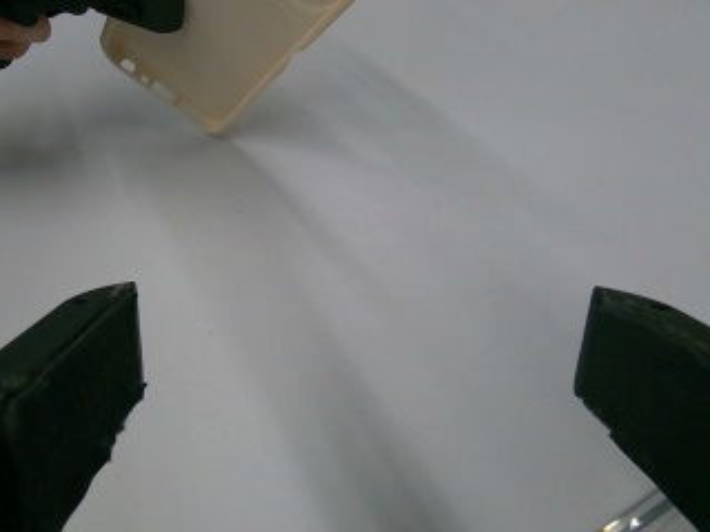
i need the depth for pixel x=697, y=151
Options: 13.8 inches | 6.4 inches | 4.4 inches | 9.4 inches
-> 9.4 inches
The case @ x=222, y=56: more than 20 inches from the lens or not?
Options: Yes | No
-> No
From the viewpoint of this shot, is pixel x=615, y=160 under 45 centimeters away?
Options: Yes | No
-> Yes
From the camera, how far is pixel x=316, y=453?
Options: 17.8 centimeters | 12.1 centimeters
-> 17.8 centimeters
